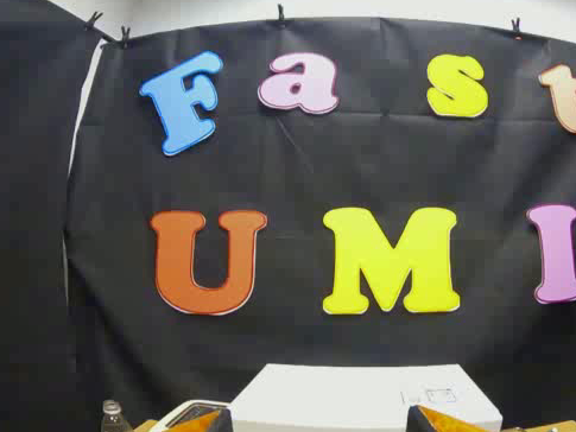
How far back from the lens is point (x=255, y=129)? The camera is 103.6 cm from point (x=255, y=129).
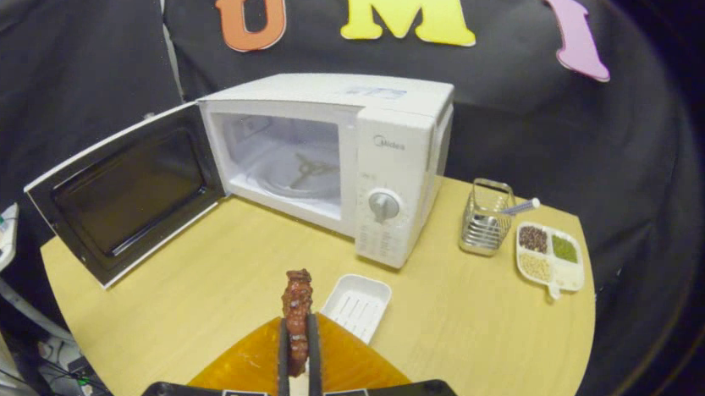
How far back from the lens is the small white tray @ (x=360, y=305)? The camera is 34.3 cm from the small white tray @ (x=360, y=305).
